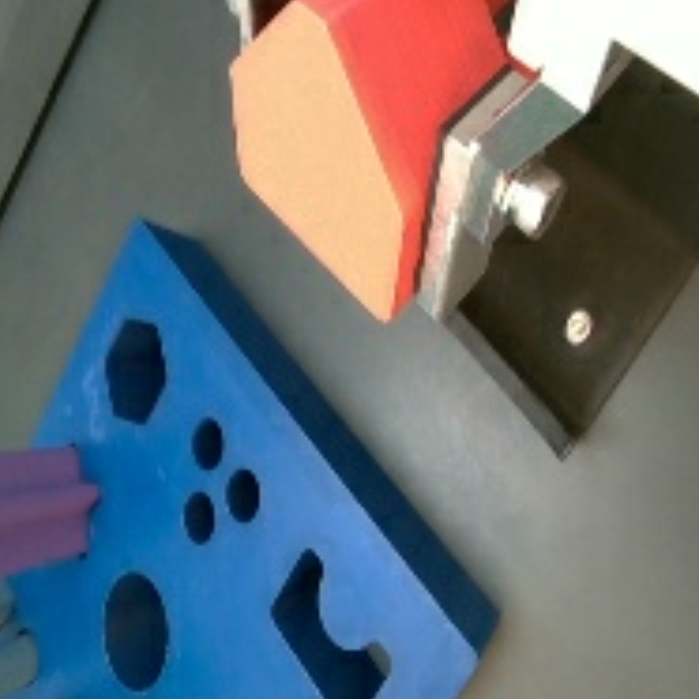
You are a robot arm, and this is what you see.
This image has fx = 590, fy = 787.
Q1. How far is the point at (x=682, y=189) from where the picture was taken? Reply in plain English.
A1. In this image, the depth of the point at (x=682, y=189) is roughly 23.4 cm.

Q2. How far back from the lens is the point at (x=614, y=50)? Reply in plain English.
A2. The point at (x=614, y=50) appears at a camera distance of 9.3 cm.

Q3. The point at (x=24, y=648) is how far from the camera? Reply in plain English.
A3. From the lens, the point at (x=24, y=648) is about 31.5 cm away.

Q4. How much farther than the point at (x=652, y=50) is the point at (x=610, y=268) from the camera? Reply in plain English.
A4. The extra depth of the point at (x=610, y=268) over the point at (x=652, y=50) is 18.4 cm.

Q5. How far are the point at (x=652, y=50) and the point at (x=674, y=193) from each other? Reply in plain English.
A5. In the real scene, the point at (x=652, y=50) and the point at (x=674, y=193) are separated by 19.2 cm, point to point.

